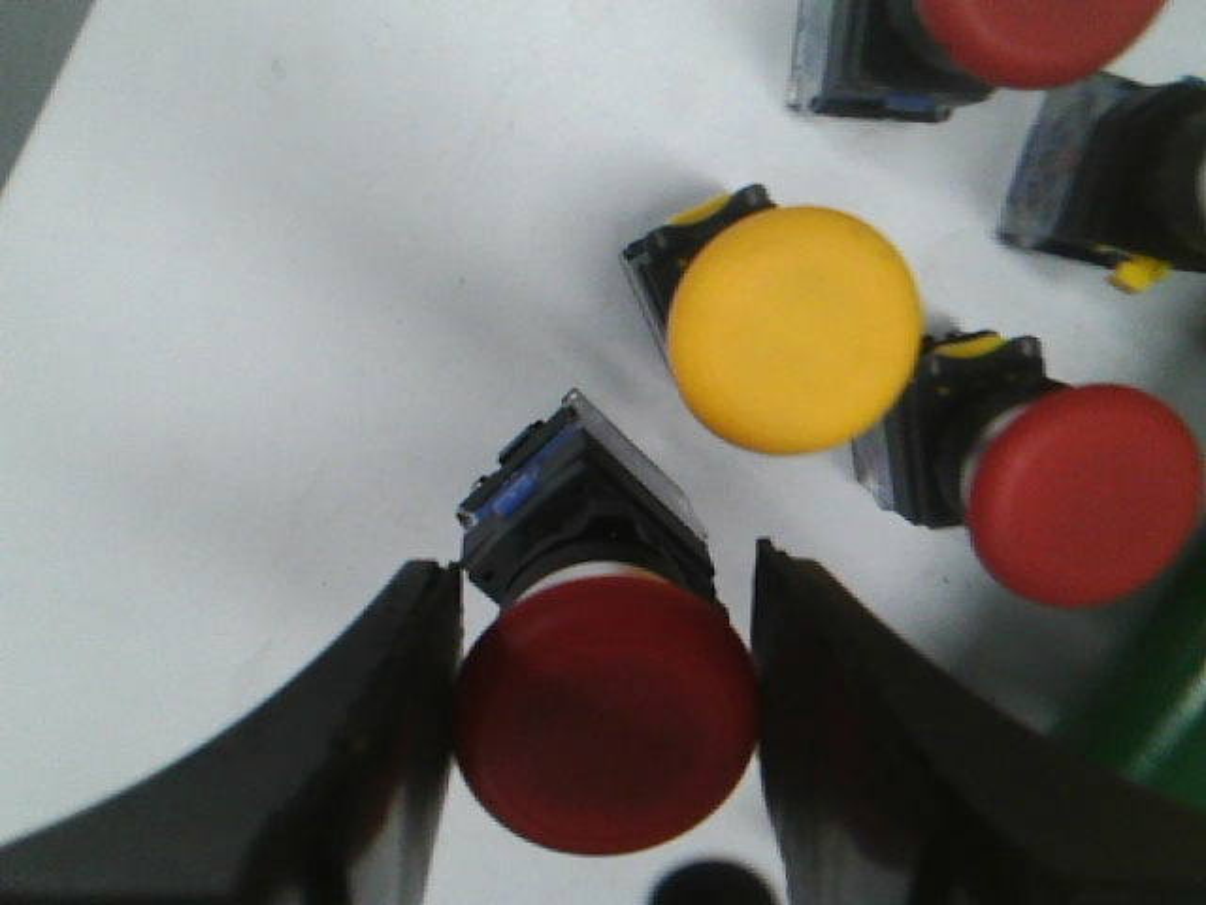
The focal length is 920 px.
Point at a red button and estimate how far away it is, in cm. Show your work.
Location: (609, 692)
Opposite edges: (456, 714), (756, 714)
Span in pixels = 756 − 456 = 300 px
True span ≈ 3.6 cm
Distance from the camera = focal length × true span ÷ span in pixels = 920 × 3.6 ÷ 300 = 11.0 cm
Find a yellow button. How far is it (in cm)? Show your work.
Location: (794, 330)
Opposite edges: (668, 330), (920, 330)
Span in pixels = 920 − 668 = 252 px
True span ≈ 3.8 cm
Distance from the camera = focal length × true span ÷ span in pixels = 920 × 3.8 ÷ 252 = 13.9 cm
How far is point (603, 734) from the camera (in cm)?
10.9
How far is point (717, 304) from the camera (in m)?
0.14
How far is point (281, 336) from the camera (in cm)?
20.6
